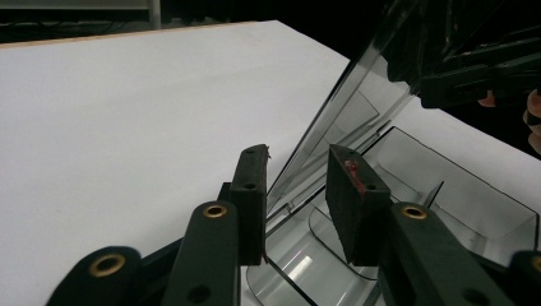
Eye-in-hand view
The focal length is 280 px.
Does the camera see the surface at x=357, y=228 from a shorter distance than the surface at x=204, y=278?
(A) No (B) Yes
A
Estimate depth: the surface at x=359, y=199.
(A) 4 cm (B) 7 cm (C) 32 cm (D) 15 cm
B
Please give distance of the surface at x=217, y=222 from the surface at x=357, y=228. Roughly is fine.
4 cm.
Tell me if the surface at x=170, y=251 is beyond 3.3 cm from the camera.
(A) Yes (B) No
A
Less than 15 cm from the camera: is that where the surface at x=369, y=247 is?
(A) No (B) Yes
B
